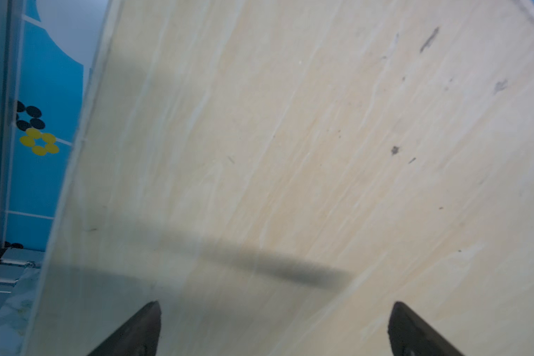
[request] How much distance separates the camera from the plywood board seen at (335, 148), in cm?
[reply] 8.8 centimeters
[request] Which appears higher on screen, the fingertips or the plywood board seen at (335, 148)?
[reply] The plywood board seen at (335, 148)
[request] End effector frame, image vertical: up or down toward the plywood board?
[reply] Up
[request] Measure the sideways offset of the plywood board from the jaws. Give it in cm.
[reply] Right: 2.4 centimeters
